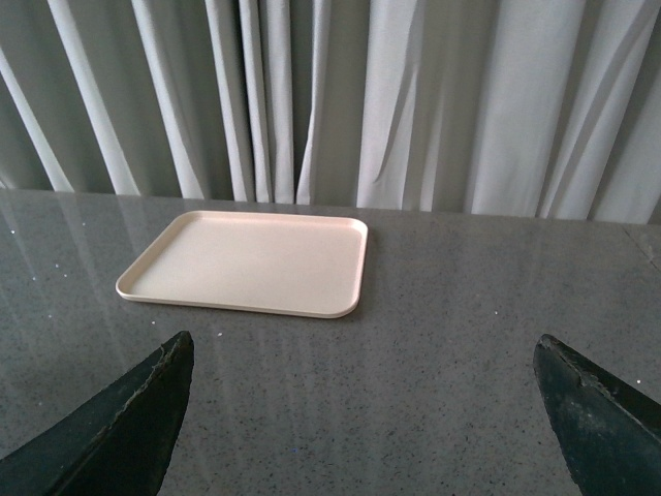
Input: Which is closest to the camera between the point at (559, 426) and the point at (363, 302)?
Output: point at (559, 426)
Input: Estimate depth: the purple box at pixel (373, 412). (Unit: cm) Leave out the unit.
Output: purple box not found
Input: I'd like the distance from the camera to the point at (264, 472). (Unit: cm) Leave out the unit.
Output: 32.1
